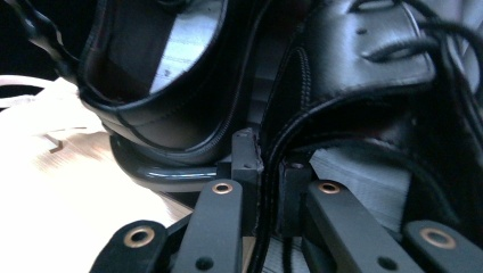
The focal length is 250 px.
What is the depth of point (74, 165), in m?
0.322
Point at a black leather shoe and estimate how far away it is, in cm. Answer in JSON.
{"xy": [165, 91], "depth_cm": 11.1}
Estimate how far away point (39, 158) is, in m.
0.332
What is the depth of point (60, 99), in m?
0.289
